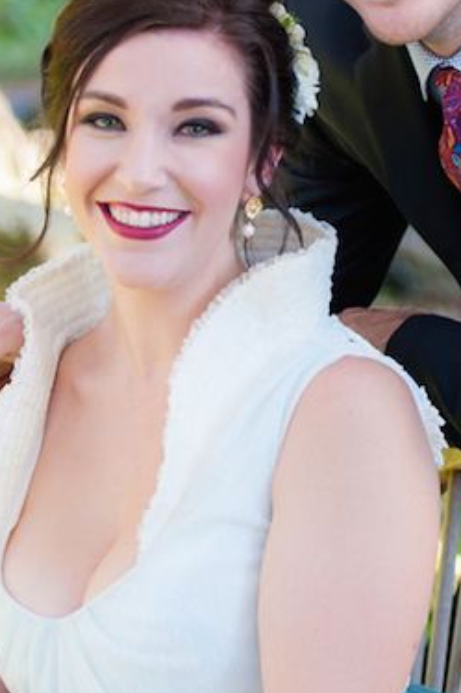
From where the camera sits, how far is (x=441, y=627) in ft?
8.07

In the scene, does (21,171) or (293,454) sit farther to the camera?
(21,171)

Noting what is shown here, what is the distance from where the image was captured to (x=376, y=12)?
220cm

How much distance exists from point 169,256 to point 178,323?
11 centimetres

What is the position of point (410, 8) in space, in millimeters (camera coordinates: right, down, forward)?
(217, -409, 2179)

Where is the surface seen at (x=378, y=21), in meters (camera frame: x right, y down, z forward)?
(0.18, -0.40, 2.21)

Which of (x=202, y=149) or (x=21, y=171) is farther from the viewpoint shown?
(x=21, y=171)

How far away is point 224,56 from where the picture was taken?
201cm

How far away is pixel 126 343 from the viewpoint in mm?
2181

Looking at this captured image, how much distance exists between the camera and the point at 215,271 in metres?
2.08

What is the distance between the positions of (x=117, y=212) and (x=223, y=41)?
224mm

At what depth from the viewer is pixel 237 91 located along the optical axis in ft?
6.63

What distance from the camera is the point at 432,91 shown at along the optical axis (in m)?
2.36

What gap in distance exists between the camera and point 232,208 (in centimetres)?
205

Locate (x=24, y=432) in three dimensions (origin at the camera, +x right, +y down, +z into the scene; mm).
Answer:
(-241, 101, 2146)

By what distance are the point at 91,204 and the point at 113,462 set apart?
0.98ft

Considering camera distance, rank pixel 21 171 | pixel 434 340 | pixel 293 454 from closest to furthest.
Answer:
pixel 293 454 < pixel 434 340 < pixel 21 171

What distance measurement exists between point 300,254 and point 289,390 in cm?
18

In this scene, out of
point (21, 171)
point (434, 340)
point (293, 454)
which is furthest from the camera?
point (21, 171)

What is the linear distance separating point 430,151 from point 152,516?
2.41 ft

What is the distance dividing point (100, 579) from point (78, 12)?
627mm

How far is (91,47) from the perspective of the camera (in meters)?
2.01

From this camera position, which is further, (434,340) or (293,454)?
(434,340)
